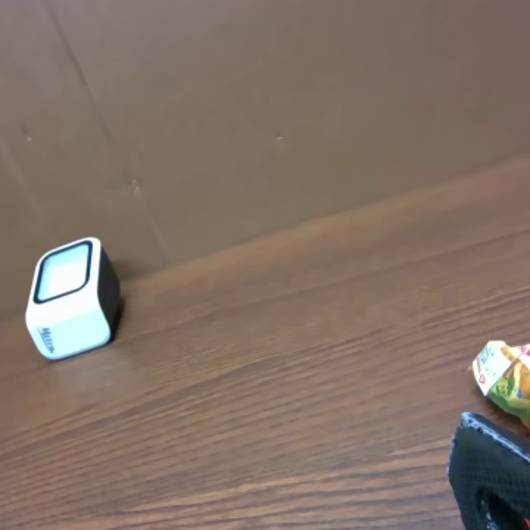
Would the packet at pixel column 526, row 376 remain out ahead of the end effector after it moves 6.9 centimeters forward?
Yes
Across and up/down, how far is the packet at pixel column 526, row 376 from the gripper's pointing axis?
Shift 0.162 meters to the right and 0.087 meters down.
